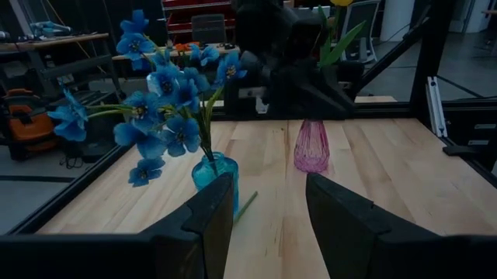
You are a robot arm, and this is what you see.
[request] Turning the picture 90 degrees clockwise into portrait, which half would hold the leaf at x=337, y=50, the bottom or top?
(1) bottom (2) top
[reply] 1
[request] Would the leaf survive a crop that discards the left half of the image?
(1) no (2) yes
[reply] 2
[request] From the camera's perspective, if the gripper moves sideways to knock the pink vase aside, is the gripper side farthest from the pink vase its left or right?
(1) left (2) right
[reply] 1
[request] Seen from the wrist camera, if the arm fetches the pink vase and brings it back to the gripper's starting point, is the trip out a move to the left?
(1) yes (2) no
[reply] 2
